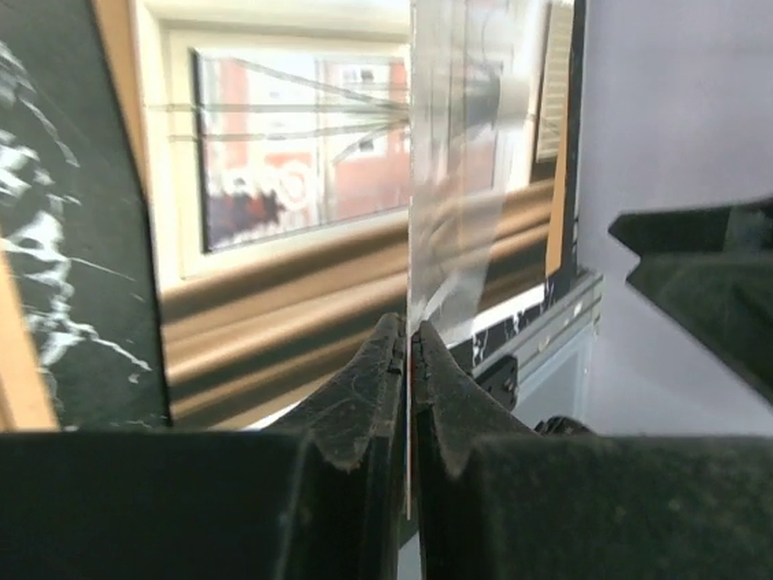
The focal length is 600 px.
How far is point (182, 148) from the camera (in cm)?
28.5
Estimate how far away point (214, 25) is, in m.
0.28
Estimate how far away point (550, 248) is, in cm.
61.0
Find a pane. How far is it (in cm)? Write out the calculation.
Pixel: (300, 110)
Edge pixels: (299, 52), (308, 229)
Span in the image = √((308 − 299)² + (229 − 52)²) = 177 px
Physical span ≈ 10.1 cm
Distance = focal length × physical span ÷ span in the image = 600 × 10.1 ÷ 177 = 34.2 cm
